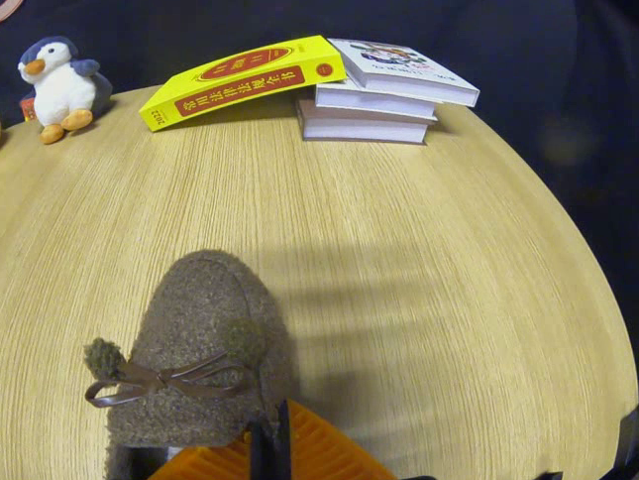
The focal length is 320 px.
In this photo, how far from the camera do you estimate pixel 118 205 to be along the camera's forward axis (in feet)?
0.91

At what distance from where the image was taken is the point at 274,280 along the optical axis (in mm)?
240

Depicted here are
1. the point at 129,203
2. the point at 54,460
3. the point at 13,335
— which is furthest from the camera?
the point at 129,203

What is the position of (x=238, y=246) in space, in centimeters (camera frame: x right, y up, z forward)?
(-6.6, -0.5, 25.8)

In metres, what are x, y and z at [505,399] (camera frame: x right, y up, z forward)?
(0.148, -0.129, 0.188)

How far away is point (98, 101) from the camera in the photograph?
15.31 inches

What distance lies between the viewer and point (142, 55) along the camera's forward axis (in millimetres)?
502

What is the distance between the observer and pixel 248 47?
0.53 meters

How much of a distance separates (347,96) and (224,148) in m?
0.15

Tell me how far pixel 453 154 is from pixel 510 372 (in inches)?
11.68

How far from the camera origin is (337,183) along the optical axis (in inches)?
12.48

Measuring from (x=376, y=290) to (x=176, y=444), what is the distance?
187 mm

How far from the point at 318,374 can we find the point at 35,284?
10.56 inches

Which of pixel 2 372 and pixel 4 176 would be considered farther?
pixel 4 176

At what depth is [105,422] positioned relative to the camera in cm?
14.8

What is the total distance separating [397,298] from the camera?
240mm

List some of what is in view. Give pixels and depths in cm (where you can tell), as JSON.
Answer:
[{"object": "brown shoe", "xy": [205, 350]}, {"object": "counter", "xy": [418, 281], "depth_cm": 25.3}]

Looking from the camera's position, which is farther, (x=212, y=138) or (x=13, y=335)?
(x=212, y=138)
